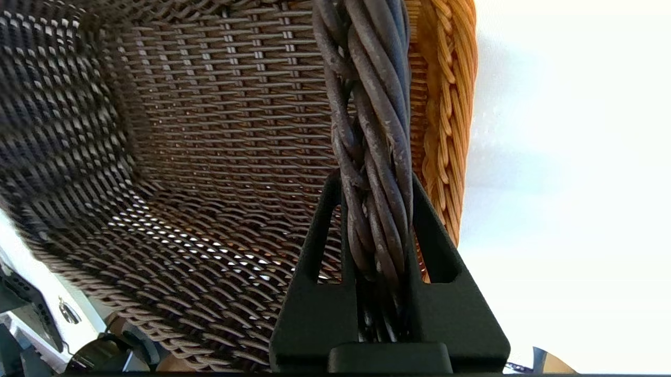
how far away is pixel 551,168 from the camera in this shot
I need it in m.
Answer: 0.263 m
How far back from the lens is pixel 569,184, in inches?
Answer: 10.4 in
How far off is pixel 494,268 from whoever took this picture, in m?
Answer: 0.299 m
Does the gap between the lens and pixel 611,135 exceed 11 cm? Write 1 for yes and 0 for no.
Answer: 1
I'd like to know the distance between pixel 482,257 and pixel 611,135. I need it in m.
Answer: 0.129 m
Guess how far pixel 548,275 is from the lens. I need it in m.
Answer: 0.289 m
